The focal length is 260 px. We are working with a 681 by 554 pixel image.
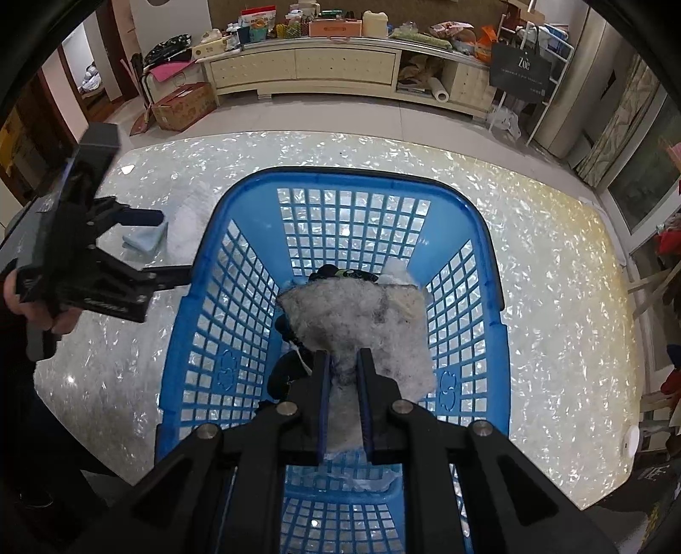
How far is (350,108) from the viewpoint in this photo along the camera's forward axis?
3.864 feet

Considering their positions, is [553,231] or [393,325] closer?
[393,325]

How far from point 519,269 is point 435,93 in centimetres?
140.6

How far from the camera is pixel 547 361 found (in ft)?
0.80

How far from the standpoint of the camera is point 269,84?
113.8 cm

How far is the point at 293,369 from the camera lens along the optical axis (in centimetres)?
17.2

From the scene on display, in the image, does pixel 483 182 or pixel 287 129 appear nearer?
pixel 483 182

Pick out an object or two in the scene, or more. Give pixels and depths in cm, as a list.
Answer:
- fluffy grey cloth (361, 315): 13.3 cm
- long cream cabinet (306, 68): 104.8 cm
- basket (238, 204): 16.0 cm
- cardboard box (183, 106): 101.9 cm
- white towel (187, 230): 26.2 cm
- light blue cloth (144, 240): 28.2 cm

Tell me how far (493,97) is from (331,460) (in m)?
1.77

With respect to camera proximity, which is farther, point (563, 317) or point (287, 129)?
point (287, 129)

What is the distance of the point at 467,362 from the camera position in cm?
14.6

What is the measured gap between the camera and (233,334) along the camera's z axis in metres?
0.17

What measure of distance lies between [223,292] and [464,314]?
0.16 m

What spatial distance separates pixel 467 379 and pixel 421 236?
11.4 cm

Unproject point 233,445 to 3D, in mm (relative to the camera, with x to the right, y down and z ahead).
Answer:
(-32, 46, 62)

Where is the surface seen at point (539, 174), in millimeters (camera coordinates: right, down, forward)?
(1121, -654, 1072)

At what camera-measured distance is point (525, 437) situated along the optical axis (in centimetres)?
20.7

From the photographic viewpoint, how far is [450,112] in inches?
48.59
